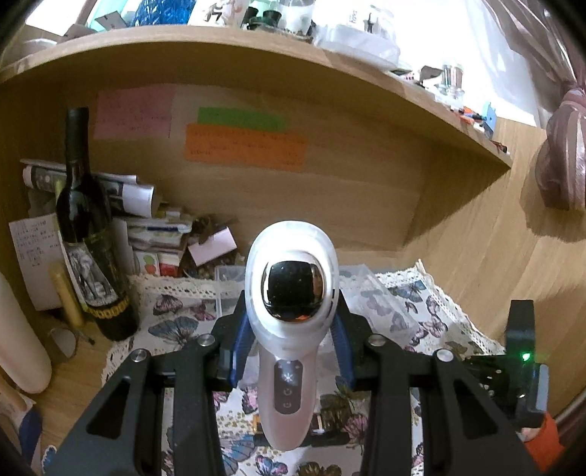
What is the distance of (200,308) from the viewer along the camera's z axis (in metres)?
0.320

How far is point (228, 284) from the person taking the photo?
1.128 ft

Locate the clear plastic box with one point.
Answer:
[231, 281]

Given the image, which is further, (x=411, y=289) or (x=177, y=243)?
(x=411, y=289)

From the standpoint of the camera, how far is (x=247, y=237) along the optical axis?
0.438 meters

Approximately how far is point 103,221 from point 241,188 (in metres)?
0.244

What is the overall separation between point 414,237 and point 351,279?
9.27 inches

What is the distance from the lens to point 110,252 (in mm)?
200

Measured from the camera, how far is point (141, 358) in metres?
0.061

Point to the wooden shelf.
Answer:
(254, 47)

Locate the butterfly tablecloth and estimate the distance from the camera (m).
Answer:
(171, 307), 0.299 m

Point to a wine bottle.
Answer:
(88,235)

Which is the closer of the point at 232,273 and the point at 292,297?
the point at 292,297

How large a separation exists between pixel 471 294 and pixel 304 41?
49.7 centimetres

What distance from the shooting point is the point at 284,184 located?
412mm

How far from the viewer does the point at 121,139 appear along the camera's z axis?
281 mm

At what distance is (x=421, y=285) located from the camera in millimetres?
481

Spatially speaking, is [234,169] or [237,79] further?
[234,169]

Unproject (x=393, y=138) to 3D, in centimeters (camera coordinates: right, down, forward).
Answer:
(21.0, -20.7, 42.2)

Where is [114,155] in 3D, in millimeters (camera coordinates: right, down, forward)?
(-302, -140, 287)

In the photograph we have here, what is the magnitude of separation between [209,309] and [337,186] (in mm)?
323
